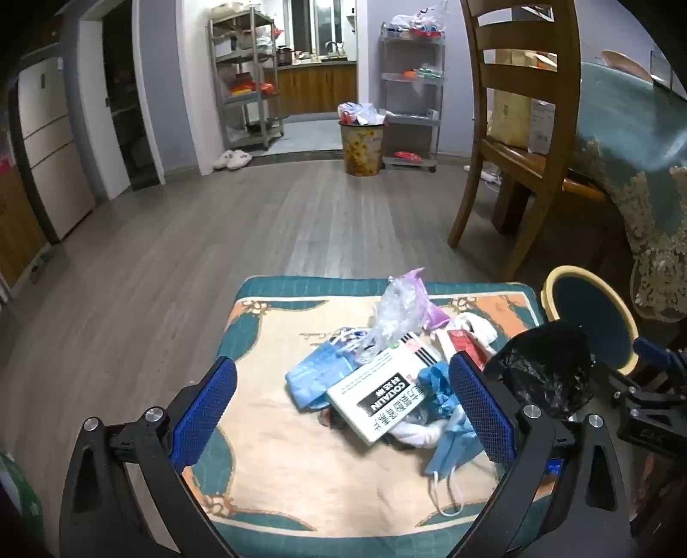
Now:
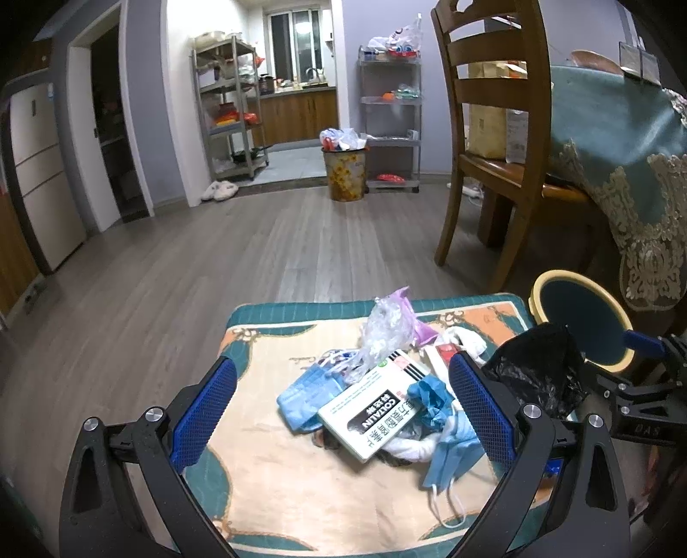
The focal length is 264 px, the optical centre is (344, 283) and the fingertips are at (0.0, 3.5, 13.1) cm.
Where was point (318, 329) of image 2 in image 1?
[329, 305]
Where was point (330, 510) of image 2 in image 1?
[332, 490]
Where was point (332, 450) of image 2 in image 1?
[338, 430]
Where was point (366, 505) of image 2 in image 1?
[368, 488]
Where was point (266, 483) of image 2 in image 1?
[270, 460]
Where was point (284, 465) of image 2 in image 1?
[289, 442]
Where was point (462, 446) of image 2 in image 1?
[468, 436]
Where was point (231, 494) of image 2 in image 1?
[234, 470]
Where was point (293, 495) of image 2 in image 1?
[296, 474]
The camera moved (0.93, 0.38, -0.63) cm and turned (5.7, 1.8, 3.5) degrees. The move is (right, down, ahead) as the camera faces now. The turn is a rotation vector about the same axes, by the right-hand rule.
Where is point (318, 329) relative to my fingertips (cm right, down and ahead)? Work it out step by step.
Match in image 1: (329, 305)
Lens distortion: small
Without the rotation = (329, 305) rotated by (-5.7, -1.8, -3.5) degrees = (323, 333)
Parallax in x = 323 − 318 = 5 px, too small to triangulate
Depth ≈ 39.3 cm
Right of the camera ≈ -4.0 cm
Down from the camera ≈ 7.0 cm
Offset = (right, down, depth) − fingertips = (-4.0, 7.0, 39.3) − (0.0, 3.5, 13.1) = (-4.0, 3.5, 26.2) cm
If I closed now, would that point be between the fingertips? no
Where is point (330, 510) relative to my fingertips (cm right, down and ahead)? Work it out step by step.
Match in image 1: (332, 490)
Lens distortion: too large to triangulate
Depth ≈ 19.4 cm
Right of the camera ≈ -1.4 cm
Down from the camera ≈ 23.0 cm
Offset = (right, down, depth) − fingertips = (-1.4, 23.0, 19.4) − (0.0, 3.5, 13.1) = (-1.4, 19.5, 6.3) cm
If I closed now, would that point be between the fingertips? no
